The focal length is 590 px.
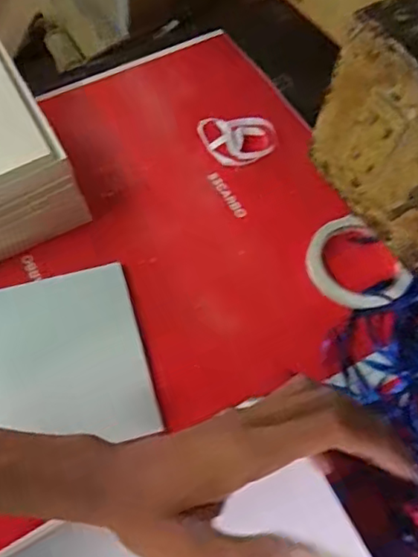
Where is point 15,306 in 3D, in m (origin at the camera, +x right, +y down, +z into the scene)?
(-0.193, 0.027, 0.579)

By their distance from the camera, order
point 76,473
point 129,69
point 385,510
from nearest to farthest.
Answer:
point 76,473
point 385,510
point 129,69

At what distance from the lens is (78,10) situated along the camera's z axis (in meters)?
1.135

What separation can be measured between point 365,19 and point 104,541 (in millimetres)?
349

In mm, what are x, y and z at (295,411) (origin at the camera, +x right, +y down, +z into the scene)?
(43, 67, 316)

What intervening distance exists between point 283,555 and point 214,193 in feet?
1.444

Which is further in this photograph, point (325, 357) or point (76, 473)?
point (325, 357)

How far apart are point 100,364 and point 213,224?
0.193 metres

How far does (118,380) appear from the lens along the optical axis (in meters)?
0.615

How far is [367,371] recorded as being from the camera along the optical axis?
0.567 m

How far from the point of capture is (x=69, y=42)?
121.7 centimetres

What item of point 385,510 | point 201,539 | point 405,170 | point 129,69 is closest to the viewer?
point 201,539

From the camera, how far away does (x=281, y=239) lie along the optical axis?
2.116ft

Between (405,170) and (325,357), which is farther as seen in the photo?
(325,357)

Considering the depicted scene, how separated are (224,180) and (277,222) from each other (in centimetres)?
7.6

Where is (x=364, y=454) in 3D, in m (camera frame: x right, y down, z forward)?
(0.075, 0.085, 0.308)

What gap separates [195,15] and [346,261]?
1.823 feet

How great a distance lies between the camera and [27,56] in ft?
4.388

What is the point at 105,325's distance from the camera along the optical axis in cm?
60.3

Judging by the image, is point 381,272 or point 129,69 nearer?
point 381,272

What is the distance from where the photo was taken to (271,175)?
66.4cm

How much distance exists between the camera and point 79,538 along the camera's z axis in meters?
0.371

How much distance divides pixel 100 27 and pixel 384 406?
0.938 m
